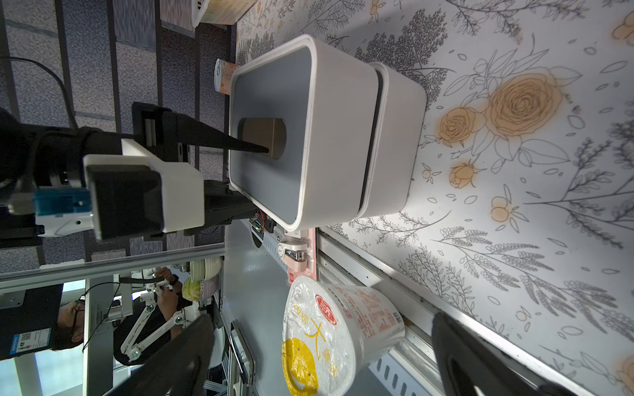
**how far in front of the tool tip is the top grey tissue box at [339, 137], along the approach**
3.6 in

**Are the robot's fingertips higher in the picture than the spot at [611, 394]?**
yes

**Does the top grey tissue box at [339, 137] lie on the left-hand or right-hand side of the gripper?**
right

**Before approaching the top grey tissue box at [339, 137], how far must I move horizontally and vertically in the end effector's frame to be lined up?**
right by 0.5 in, up by 2.2 in

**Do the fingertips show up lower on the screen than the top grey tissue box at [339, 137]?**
yes

